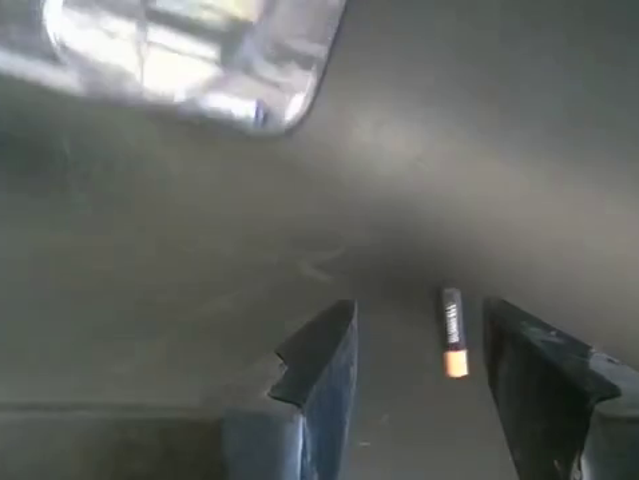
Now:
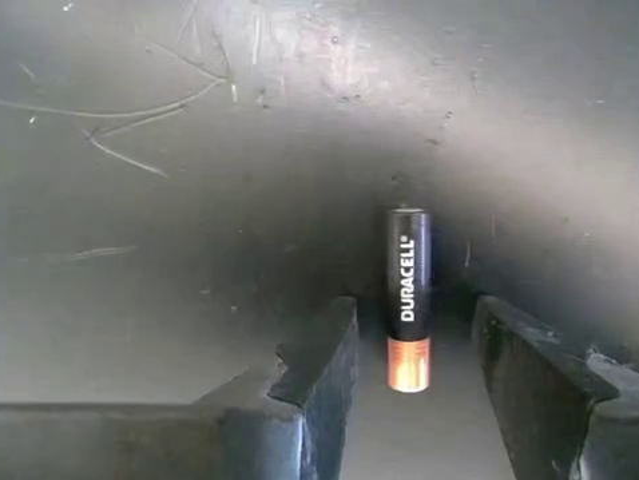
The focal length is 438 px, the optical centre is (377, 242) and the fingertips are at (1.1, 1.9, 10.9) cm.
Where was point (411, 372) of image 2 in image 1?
[457, 363]
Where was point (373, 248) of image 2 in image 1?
[435, 310]
